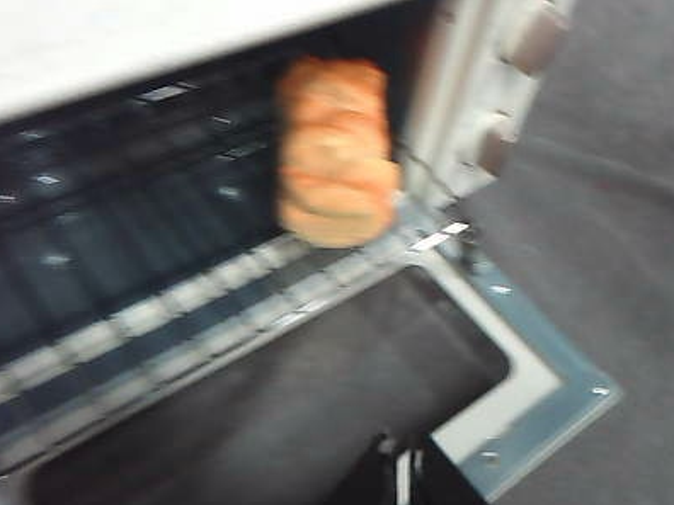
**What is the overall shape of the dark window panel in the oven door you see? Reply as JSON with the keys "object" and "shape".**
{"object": "dark window panel", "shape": "rectangle with rounded corners"}

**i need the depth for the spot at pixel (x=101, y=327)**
Roughly 36.1 cm.

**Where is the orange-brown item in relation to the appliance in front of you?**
The orange-brown item is at the front opening of the toaster oven, near its right side.

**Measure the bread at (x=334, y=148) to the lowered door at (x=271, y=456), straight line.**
Roughly 15.7 cm.

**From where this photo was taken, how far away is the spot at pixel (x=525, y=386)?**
Roughly 39.1 cm.

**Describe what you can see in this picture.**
A blurry view shows a light-coloured toaster oven with its door open, a bread-like orange-brown item at its opening, and a dark grey surface around it.

